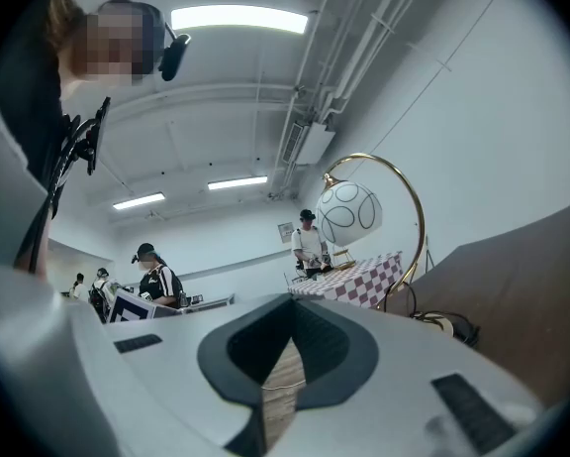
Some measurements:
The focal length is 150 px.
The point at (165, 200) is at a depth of 3.06 metres.
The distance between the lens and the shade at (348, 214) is 0.23 metres.
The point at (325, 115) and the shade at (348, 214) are 2.32 metres apart.
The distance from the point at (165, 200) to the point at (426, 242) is 4.98 metres.
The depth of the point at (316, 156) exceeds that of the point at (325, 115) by 0.89 metres.
